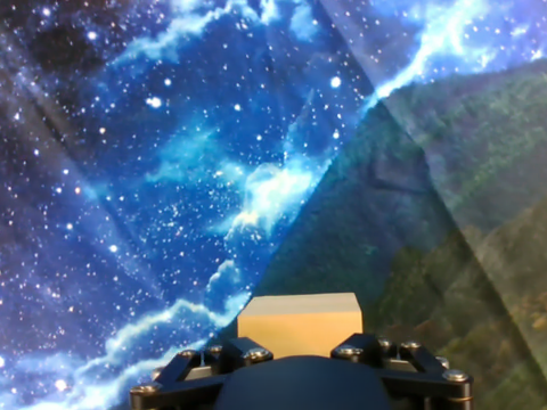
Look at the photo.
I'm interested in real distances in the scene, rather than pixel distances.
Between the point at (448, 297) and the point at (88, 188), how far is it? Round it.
12 in.
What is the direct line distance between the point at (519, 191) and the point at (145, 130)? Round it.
12 in.
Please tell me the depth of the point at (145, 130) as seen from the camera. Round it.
16 in.
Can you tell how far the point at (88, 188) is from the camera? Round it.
17 in.
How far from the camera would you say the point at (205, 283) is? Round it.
17 in.
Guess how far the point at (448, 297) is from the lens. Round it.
17 in.
